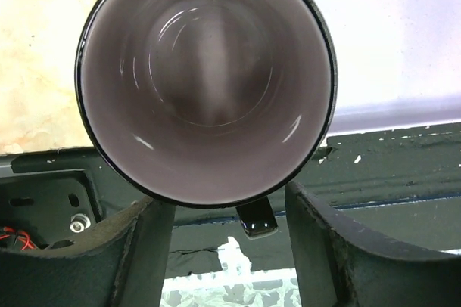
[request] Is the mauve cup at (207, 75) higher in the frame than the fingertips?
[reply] Yes.
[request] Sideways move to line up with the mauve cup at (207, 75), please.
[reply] Around 1.4 cm to the left.
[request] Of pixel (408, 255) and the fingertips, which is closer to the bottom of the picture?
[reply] Pixel (408, 255) is closer to the bottom edge than the fingertips.
